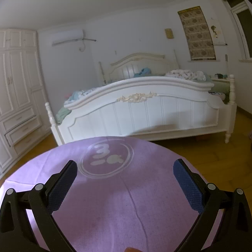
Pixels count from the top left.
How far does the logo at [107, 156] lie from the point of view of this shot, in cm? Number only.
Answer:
30.6
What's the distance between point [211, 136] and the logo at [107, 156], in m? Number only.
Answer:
1.336
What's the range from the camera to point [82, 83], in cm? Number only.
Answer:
280.2
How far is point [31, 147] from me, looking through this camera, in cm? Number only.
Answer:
174.7
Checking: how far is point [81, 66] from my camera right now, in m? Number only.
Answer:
2.656
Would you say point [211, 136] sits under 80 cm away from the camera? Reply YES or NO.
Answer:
NO
